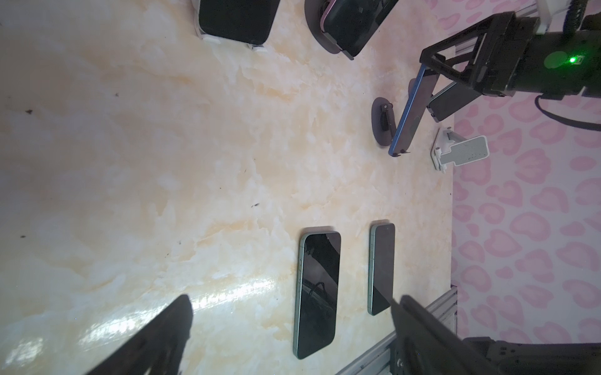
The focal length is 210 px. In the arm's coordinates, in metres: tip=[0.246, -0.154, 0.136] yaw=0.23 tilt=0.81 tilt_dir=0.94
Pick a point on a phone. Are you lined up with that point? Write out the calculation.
Phone: at (410, 110)
Going straight down, the gripper lands at: (202, 250)
Error right in the image: about 0.299 m
Error up in the image: about 0.172 m
Image right, in the arm's axes = (cos(yaw), sin(yaw)) = (cos(0.23), sin(0.23)) = (0.974, 0.228)
Image up, in the arm's axes = (-sin(yaw), cos(yaw)) = (-0.228, 0.974)
Move = error right * image right + error up * image up = 0.299 * (0.974, 0.228) + 0.172 * (-0.228, 0.974) = (0.252, 0.236) m
New position = tip + move = (0.246, -0.154) + (0.252, 0.236) = (0.498, 0.082) m
Length of the move = sqrt(0.252^2 + 0.236^2) = 0.345 m
Lined up (within 0.02 m)? 0.345 >= 0.02, so no
